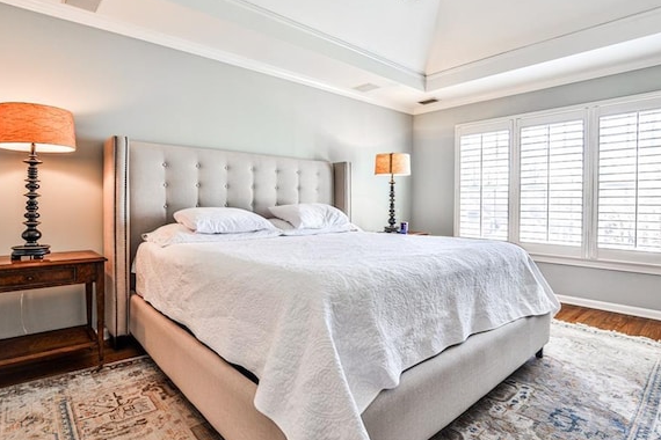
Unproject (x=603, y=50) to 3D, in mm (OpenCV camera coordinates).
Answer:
(2329, -1450, 3142)

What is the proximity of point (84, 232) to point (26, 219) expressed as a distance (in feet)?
1.11

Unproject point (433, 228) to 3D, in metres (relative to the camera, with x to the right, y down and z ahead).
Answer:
(1.41, 0.12, 5.10)

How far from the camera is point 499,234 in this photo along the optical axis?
14.4 ft

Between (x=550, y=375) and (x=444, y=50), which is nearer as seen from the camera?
(x=550, y=375)

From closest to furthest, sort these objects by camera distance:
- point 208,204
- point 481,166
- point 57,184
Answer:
point 57,184, point 208,204, point 481,166

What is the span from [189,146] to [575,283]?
13.1ft

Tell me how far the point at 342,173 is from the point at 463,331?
262cm

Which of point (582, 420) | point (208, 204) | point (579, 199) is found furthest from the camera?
point (579, 199)

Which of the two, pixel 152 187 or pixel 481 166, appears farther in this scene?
pixel 481 166

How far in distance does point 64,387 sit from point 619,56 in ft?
15.8

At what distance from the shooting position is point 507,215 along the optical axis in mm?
4304

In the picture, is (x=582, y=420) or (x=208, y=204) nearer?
(x=582, y=420)

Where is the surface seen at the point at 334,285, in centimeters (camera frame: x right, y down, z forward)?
(1, 22, 125)

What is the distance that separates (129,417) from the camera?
5.83 ft

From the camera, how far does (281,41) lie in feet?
9.85

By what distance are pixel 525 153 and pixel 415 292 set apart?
3.36 meters

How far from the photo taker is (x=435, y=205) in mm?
5063

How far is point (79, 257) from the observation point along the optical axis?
2.26 m

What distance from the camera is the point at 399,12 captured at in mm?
3404

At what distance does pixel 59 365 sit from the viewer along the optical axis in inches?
91.8

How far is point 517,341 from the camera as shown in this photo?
2078 millimetres

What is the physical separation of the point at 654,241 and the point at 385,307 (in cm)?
332
